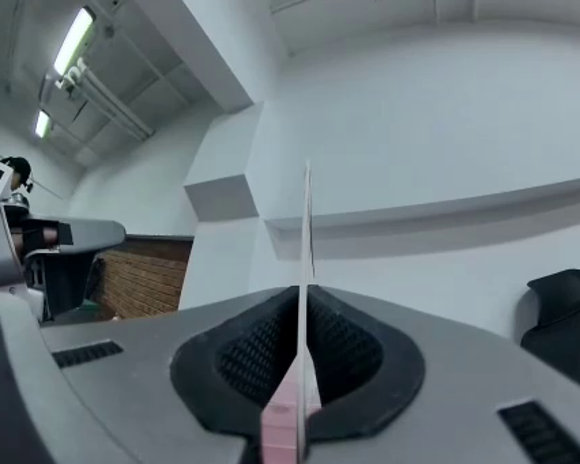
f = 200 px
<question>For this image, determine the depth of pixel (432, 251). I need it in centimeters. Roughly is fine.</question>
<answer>Estimated at 75 cm.</answer>
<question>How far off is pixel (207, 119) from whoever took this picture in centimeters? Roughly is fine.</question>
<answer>The camera is 172 cm from pixel (207, 119).</answer>
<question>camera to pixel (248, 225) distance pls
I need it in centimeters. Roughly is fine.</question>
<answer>94 cm or so.</answer>
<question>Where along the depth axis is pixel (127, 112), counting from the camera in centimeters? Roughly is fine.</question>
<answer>Close to 203 cm.</answer>
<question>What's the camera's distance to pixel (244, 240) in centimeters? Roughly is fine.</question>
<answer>Its depth is about 92 cm.</answer>
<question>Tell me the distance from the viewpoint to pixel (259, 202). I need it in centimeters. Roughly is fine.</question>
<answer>It's 92 cm away.</answer>
